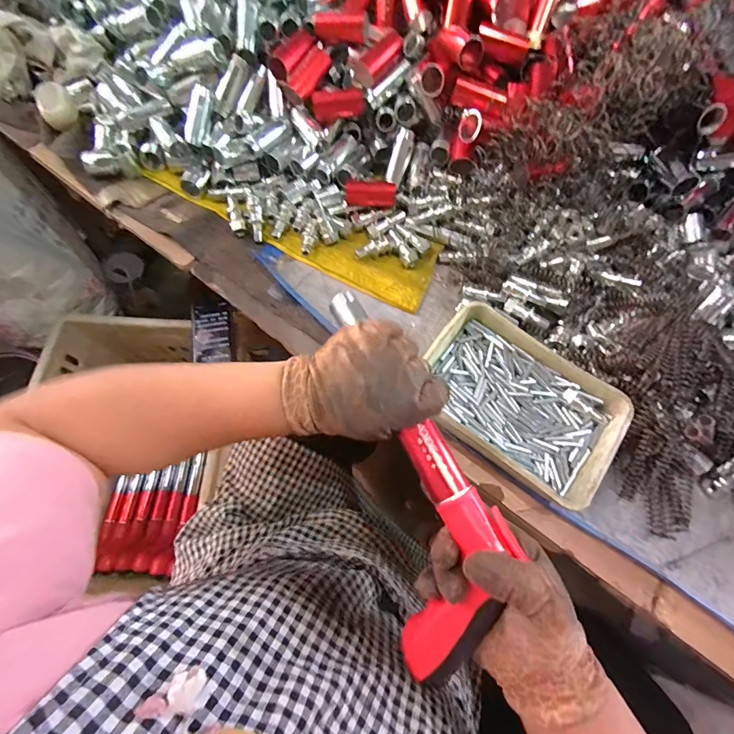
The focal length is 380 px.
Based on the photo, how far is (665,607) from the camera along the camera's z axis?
0.363 meters

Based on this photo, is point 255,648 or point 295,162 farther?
point 295,162

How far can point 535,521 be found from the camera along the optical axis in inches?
15.07

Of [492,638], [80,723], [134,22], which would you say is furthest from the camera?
[134,22]

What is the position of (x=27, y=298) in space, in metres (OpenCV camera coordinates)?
(-0.676, -0.136, 0.760)

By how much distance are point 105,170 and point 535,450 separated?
24.61 inches

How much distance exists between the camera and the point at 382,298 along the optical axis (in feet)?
1.526

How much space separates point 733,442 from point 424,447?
0.335m

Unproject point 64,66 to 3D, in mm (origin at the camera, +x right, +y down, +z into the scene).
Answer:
(-417, -414, 526)

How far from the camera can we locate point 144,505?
2.941ft

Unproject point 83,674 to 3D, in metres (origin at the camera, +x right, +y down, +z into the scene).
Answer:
(-0.128, 0.139, 0.172)

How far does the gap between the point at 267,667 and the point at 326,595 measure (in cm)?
8.9

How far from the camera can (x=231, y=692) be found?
196 millimetres

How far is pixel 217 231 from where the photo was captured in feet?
1.595

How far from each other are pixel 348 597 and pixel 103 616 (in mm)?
183

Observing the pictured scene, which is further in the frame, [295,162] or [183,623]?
[295,162]

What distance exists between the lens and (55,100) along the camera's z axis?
0.509 meters

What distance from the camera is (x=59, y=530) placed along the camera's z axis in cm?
22.2

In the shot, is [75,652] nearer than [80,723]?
No

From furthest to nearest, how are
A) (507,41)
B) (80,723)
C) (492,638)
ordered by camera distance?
1. (507,41)
2. (492,638)
3. (80,723)

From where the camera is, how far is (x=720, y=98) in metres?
0.420

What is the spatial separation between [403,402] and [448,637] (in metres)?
0.161

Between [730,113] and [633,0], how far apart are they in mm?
163
